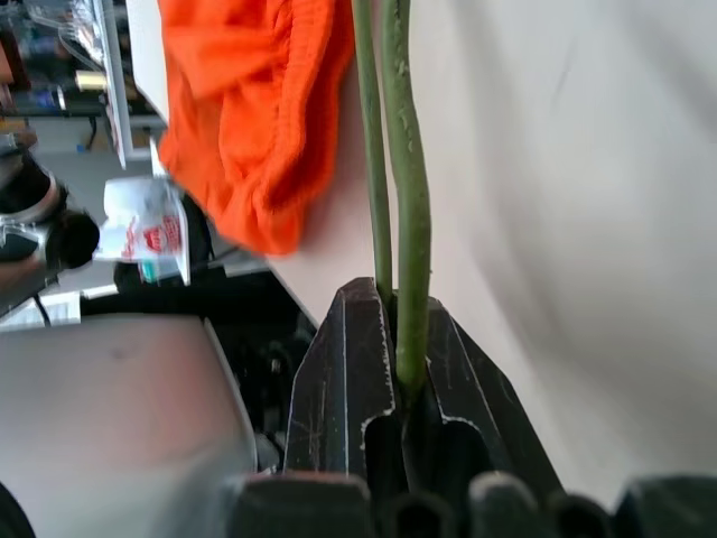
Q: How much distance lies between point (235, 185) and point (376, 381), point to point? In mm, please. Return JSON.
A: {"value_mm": 177}
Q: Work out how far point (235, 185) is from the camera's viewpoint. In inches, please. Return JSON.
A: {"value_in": 8.6}
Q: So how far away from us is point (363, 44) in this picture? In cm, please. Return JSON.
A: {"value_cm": 9.6}
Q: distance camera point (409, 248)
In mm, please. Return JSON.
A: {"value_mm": 61}
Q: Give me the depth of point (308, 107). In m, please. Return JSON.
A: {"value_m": 0.163}
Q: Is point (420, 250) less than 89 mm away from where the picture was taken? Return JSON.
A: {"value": true}
